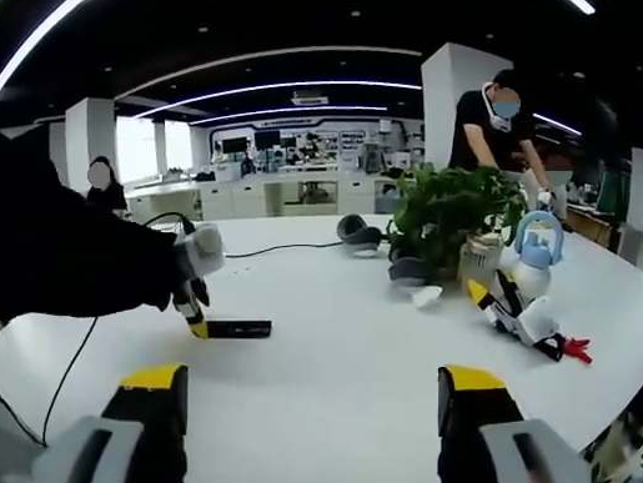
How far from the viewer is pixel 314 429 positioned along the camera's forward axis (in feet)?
0.838

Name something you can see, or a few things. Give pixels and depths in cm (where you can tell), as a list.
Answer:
- light blue kettle (537, 237): 41.3 cm
- remote control (239, 327): 43.4 cm
- pot (485, 256): 47.6 cm
- leafy green plant (447, 209): 51.8 cm
- dark sleeve (29, 240)

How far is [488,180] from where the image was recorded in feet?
1.663

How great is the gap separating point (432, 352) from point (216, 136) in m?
5.925

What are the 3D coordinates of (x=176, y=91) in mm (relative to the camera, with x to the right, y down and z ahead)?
(-2562, -2730, 3641)

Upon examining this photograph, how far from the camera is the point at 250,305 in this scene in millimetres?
523

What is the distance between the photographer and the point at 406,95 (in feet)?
14.968

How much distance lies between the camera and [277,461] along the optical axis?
21.1 centimetres

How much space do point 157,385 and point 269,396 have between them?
0.273m

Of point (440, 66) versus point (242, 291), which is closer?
point (242, 291)

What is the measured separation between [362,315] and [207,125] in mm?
5927

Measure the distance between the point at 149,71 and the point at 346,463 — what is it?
4.390 metres

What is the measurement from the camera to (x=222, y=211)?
2.725 m

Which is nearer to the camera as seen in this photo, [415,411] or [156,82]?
[415,411]

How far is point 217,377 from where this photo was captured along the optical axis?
1.089 ft

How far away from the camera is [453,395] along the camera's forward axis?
8.1 cm

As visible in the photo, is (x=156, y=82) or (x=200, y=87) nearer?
(x=156, y=82)

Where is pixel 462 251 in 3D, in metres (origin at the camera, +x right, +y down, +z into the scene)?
(0.316, 0.020, 0.530)
